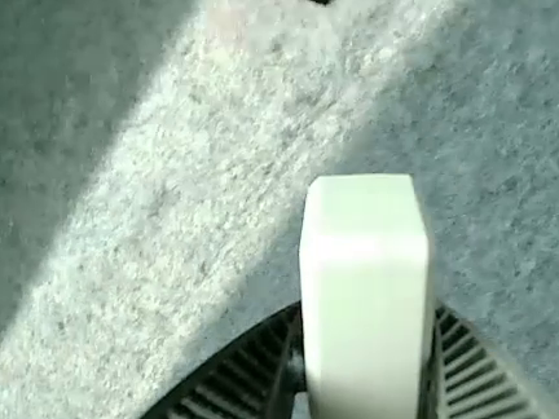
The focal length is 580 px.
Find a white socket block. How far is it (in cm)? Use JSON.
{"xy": [368, 296], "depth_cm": 10.0}
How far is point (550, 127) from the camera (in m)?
0.225
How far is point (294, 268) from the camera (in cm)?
25.4
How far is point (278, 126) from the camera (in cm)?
23.9
